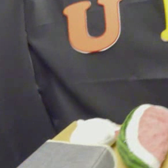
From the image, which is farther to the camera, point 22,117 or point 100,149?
point 22,117

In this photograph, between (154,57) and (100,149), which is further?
(154,57)

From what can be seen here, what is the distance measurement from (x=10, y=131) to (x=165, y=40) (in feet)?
3.25

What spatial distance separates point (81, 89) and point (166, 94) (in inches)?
17.71

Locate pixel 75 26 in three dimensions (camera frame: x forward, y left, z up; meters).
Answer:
(0.940, 0.069, 0.334)

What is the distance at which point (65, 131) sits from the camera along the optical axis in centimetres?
88.0

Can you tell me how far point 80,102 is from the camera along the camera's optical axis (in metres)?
1.02

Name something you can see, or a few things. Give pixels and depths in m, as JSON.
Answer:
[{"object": "watermelon-slice plush", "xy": [145, 138], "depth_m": 0.435}]

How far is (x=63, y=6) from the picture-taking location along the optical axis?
38.28 inches

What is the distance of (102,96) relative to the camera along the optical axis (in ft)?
3.04

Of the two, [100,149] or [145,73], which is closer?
[100,149]

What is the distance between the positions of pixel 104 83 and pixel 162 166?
0.55 meters

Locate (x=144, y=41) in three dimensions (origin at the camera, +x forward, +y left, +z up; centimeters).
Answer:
(74.0, -24.2, 20.7)

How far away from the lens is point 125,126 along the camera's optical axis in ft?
1.61

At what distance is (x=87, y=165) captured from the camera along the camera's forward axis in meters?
0.32

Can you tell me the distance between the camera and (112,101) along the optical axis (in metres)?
0.90

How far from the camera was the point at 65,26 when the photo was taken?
3.266ft

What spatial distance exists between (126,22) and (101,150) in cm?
63.7
